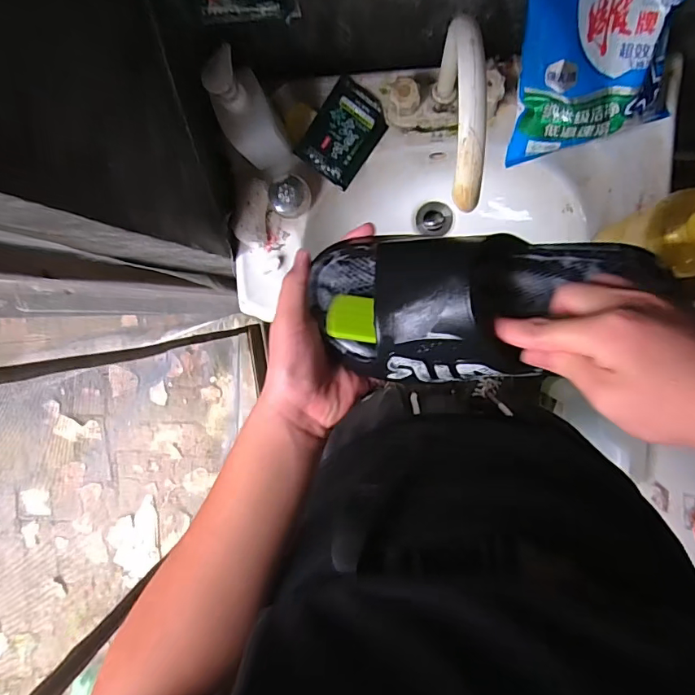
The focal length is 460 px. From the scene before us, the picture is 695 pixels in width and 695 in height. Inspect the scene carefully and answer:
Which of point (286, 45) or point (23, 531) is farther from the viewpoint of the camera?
point (23, 531)

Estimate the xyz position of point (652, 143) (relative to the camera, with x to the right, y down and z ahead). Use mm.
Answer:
(391, -262, 595)

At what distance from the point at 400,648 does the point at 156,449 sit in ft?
4.96

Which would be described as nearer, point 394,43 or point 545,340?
point 545,340

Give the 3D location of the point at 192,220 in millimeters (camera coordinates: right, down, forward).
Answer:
(-184, -150, 551)

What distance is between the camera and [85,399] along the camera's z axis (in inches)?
60.45

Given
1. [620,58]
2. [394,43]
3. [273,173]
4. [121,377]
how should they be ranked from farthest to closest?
[121,377] > [273,173] > [394,43] > [620,58]

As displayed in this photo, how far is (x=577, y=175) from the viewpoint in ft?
2.03

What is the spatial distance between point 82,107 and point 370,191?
44.7 cm

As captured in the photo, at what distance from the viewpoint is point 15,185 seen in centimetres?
30.9

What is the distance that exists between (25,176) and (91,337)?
1.171ft

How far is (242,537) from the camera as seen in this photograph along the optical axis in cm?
34.6

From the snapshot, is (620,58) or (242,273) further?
(242,273)

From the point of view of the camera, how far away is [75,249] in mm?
512

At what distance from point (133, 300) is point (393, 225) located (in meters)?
0.43

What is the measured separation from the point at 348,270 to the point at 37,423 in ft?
5.28

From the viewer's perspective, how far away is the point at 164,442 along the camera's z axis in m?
1.57

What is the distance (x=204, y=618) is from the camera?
1.057 ft

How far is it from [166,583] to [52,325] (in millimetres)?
368

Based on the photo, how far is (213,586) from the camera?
1.084ft

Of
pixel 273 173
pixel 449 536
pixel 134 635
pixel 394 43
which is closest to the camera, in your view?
pixel 449 536

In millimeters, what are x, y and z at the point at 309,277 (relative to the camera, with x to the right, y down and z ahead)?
(-31, -57, 379)

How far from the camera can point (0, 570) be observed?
159.9cm
